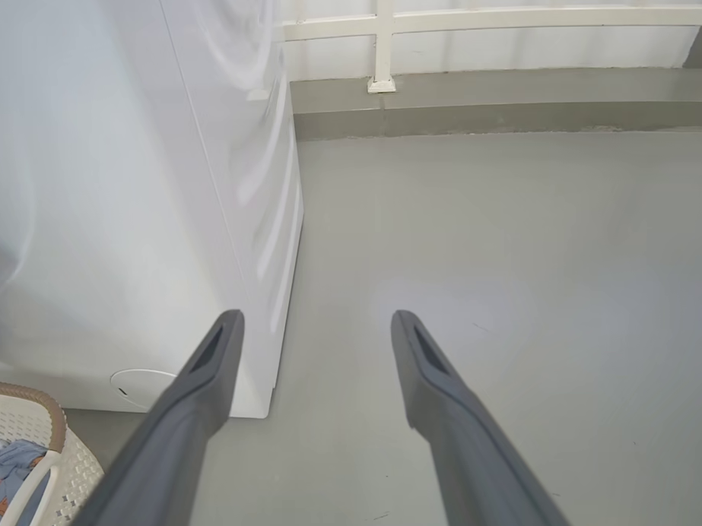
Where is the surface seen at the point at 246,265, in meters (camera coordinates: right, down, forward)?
(-0.095, 0.003, 0.339)

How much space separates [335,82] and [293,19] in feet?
0.678

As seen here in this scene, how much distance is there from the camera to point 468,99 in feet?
3.034

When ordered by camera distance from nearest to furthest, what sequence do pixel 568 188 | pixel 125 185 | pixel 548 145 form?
1. pixel 125 185
2. pixel 568 188
3. pixel 548 145

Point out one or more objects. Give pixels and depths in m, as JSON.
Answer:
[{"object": "white railing", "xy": [503, 19], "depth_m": 0.886}, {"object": "low grey kerb", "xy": [503, 102], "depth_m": 0.913}]

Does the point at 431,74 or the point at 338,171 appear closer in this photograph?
the point at 338,171

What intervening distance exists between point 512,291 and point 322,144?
58.8 centimetres

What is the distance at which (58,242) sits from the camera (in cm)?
23.3

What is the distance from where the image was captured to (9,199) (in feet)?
0.748

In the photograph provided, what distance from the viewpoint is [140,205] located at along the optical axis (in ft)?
0.702

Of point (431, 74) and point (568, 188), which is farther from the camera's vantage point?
point (431, 74)

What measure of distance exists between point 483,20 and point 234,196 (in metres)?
0.869

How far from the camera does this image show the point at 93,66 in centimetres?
15.8

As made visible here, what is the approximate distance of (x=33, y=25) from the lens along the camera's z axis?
0.144 m

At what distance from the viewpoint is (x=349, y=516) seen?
37.6 centimetres

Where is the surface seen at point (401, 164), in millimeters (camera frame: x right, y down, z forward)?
(115, -222, 864)

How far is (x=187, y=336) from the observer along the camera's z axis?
311 mm

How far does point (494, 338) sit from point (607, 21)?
33.93 inches
